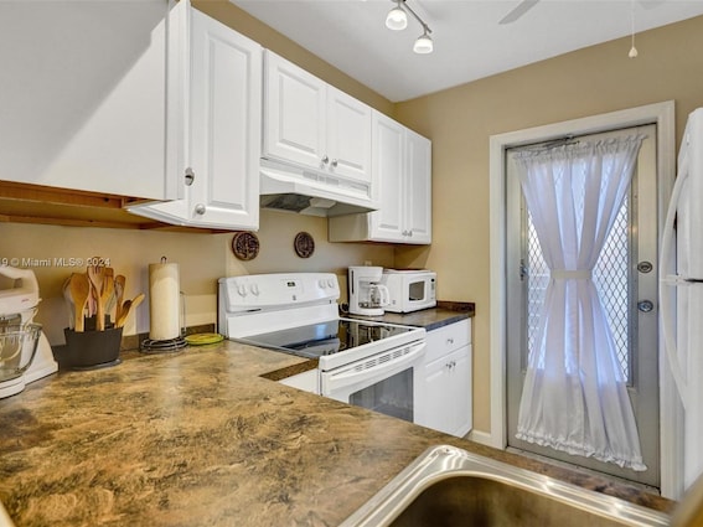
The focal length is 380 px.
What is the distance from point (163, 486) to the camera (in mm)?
603

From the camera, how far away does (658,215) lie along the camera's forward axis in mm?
2059

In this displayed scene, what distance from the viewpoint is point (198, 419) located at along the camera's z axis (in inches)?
33.7

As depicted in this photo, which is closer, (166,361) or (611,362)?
(166,361)

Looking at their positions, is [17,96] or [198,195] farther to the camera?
[198,195]

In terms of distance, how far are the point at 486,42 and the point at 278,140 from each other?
54.7 inches

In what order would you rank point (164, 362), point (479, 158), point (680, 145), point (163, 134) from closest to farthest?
1. point (163, 134)
2. point (164, 362)
3. point (680, 145)
4. point (479, 158)

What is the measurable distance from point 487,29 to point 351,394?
199cm

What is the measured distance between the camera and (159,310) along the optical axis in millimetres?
1495

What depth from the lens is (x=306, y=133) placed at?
72.2 inches

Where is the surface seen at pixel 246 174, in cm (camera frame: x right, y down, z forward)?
(-44, -37, 157)

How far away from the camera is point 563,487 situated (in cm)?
61

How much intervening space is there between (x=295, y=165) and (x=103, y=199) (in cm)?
93

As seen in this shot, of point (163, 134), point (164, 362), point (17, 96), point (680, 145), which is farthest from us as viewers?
point (680, 145)

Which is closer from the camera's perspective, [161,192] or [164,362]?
[161,192]

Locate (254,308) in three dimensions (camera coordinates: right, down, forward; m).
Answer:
(-0.47, 0.22, 1.85)

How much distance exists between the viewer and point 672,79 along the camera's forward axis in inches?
79.4

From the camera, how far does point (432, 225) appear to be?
285cm

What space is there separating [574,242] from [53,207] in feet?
8.14

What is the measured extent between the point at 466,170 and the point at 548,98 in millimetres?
635

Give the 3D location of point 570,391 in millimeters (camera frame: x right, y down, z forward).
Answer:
(1317, 767, 2299)

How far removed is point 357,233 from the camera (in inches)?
90.7

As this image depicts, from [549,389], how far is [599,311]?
0.55m
